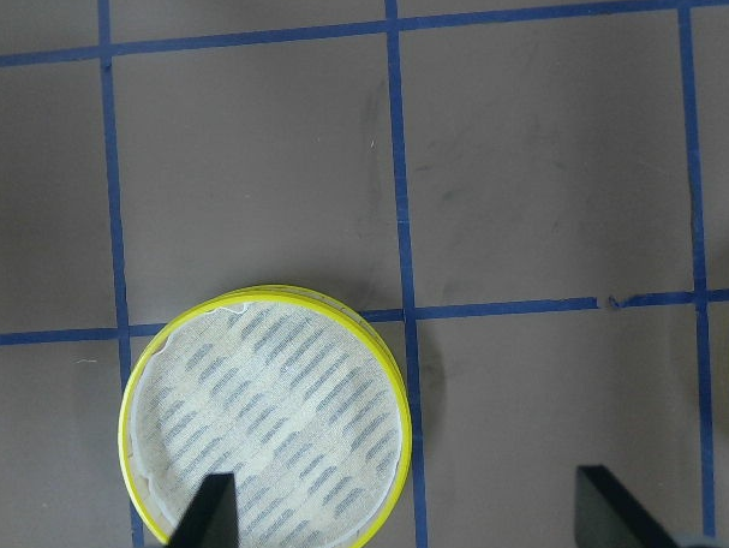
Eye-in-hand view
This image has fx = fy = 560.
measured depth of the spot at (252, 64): 46cm.
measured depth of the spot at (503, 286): 46cm.
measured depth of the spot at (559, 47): 45cm.
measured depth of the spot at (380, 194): 46cm.
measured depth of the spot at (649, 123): 45cm.
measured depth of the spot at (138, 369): 40cm.
